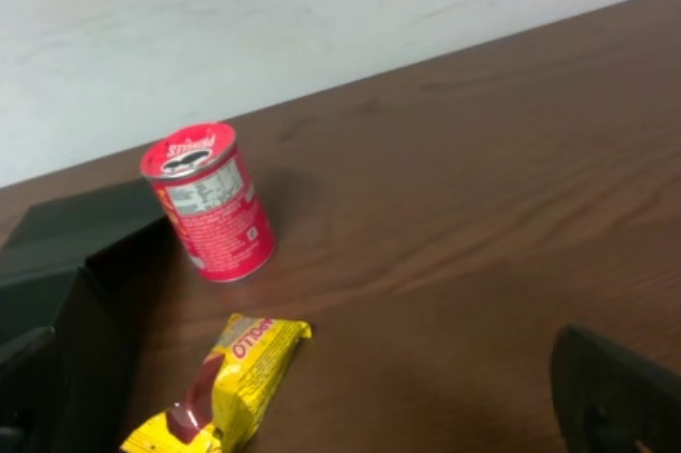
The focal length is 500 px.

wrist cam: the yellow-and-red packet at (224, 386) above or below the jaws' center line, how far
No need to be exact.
142mm down.

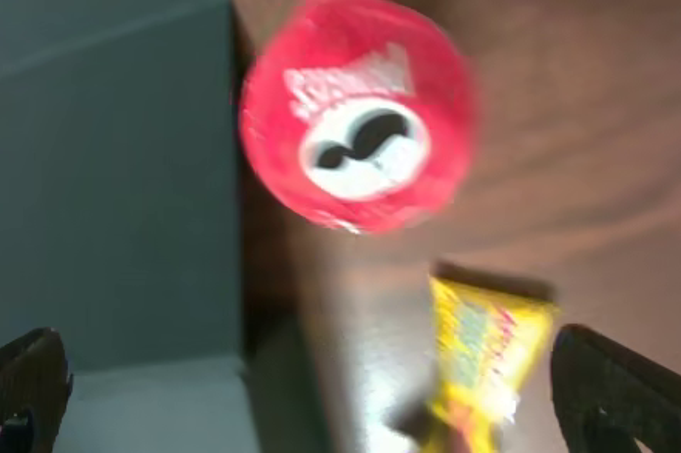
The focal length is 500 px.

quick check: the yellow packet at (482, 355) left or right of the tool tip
Right.

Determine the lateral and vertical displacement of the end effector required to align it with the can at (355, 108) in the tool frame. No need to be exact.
17mm to the right, 27mm up.

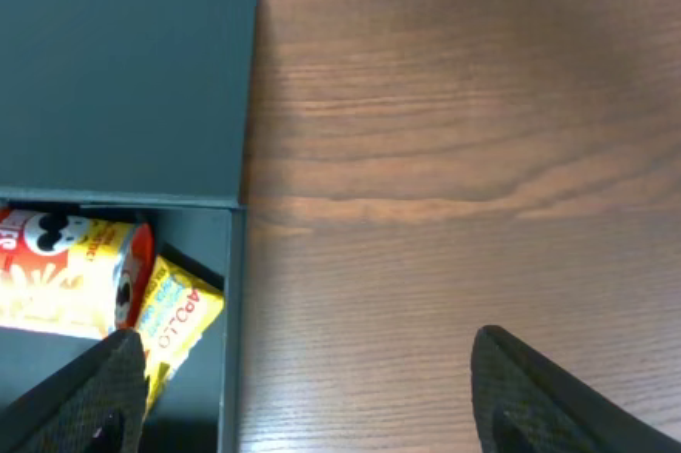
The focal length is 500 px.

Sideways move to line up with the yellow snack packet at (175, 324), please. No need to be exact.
78mm to the left.

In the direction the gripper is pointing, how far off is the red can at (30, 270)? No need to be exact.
About 143mm.

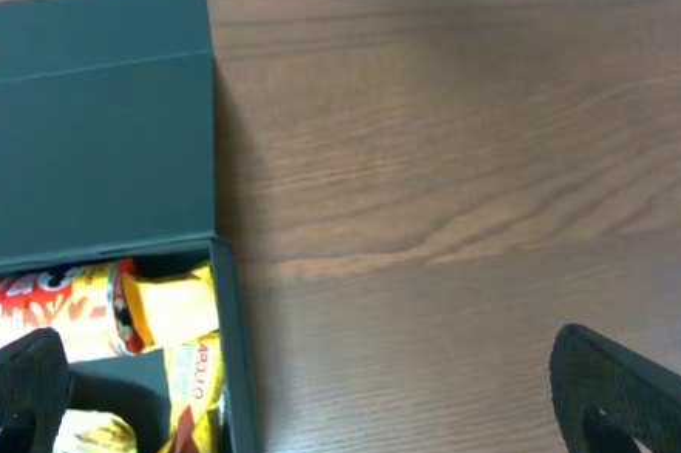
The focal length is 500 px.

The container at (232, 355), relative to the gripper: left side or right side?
Left.

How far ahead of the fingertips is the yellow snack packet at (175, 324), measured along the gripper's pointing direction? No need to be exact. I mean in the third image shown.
About 169mm.

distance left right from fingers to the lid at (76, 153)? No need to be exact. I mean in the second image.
113mm to the left.

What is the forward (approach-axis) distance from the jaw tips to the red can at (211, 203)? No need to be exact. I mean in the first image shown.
About 235mm.

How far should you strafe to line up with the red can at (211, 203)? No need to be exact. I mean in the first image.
64mm to the left.

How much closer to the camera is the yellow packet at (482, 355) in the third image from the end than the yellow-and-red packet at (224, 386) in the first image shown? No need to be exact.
51mm.

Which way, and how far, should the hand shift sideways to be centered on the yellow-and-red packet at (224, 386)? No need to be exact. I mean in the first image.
42mm to the left.

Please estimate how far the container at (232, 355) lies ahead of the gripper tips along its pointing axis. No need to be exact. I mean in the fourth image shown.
About 190mm.

